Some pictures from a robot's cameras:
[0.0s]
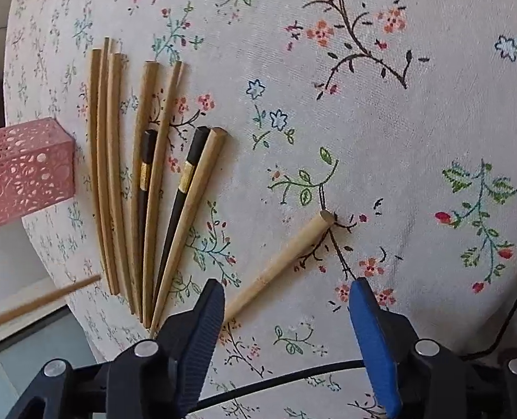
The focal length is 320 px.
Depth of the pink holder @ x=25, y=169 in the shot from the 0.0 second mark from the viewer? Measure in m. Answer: 0.236 m
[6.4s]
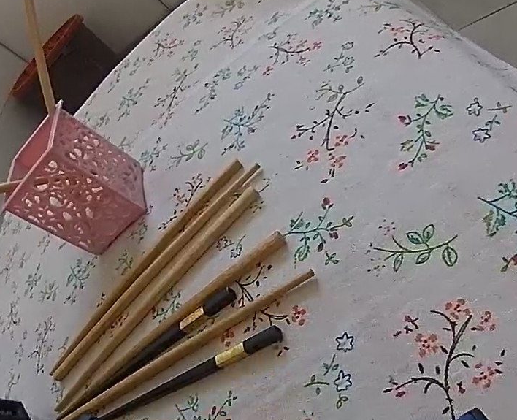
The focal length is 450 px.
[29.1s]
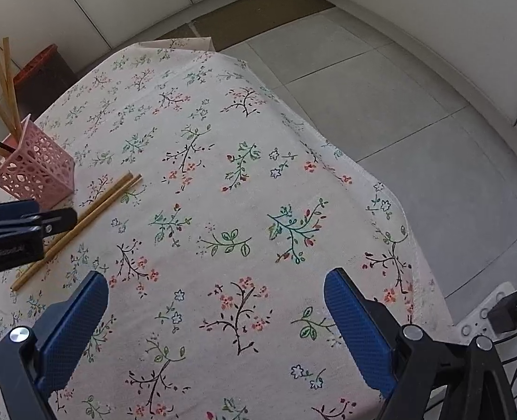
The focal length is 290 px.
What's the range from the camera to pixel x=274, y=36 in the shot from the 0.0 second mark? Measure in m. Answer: 0.125 m
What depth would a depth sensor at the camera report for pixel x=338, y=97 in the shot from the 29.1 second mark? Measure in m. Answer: 0.615 m
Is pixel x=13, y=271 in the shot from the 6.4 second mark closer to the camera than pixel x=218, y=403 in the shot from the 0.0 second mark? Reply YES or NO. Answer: NO
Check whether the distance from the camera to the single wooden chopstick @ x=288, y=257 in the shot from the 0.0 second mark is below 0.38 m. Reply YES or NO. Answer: YES
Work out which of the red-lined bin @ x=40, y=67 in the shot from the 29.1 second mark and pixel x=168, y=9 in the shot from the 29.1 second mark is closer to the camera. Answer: The red-lined bin @ x=40, y=67 in the shot from the 29.1 second mark
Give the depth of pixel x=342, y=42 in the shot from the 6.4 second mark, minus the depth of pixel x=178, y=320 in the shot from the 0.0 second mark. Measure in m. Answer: 0.225 m
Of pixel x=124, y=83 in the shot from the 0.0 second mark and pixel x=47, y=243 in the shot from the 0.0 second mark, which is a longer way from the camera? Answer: Pixel x=47, y=243 in the shot from the 0.0 second mark
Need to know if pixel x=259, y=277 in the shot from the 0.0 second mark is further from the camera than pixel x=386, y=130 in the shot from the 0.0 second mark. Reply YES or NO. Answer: YES
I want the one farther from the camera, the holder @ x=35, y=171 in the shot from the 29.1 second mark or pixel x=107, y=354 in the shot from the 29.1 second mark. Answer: The holder @ x=35, y=171 in the shot from the 29.1 second mark
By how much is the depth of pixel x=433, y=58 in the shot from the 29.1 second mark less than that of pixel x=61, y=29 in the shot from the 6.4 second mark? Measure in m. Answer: 0.550 m
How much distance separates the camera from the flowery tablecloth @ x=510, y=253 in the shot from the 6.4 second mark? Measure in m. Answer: 0.173 m
